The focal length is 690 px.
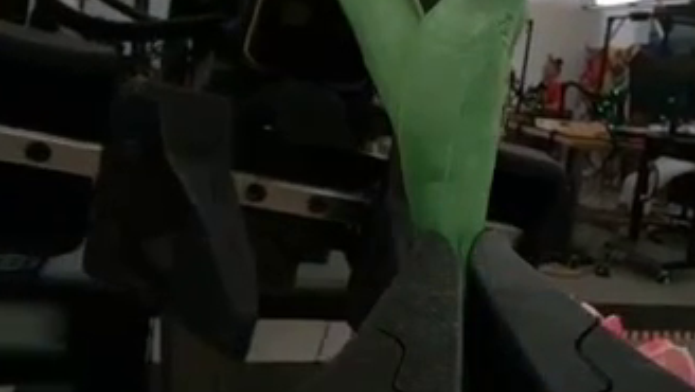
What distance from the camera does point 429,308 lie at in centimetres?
7.9

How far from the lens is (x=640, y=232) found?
4.657m

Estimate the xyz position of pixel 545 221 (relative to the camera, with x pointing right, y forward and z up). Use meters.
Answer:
(0.070, 0.242, -0.009)

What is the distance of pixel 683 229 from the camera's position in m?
4.602

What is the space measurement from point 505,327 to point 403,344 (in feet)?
0.040

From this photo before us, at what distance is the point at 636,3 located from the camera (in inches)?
207.72

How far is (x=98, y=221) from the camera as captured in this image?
0.200m

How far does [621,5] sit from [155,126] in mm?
5815

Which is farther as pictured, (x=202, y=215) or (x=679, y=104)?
(x=679, y=104)

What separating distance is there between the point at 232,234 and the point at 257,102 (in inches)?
2.88

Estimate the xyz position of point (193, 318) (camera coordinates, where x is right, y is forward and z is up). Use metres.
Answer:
(-0.034, 0.158, -0.027)

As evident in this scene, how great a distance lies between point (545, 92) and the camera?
218.42 inches

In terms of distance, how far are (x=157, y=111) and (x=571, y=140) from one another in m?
4.843

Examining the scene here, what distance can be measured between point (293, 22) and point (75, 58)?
2.63 inches

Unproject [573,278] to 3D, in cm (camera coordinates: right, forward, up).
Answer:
(136.4, 411.2, -49.6)

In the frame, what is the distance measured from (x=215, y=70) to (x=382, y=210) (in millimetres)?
75

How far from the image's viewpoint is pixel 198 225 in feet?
0.529

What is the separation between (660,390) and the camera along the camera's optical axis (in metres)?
0.060

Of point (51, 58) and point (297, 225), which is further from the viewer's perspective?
point (297, 225)

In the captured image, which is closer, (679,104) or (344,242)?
(344,242)

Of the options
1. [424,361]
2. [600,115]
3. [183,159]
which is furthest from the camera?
[600,115]

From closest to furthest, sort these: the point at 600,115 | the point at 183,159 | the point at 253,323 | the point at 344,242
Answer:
the point at 253,323 → the point at 183,159 → the point at 344,242 → the point at 600,115

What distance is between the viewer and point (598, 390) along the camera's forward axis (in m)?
0.060
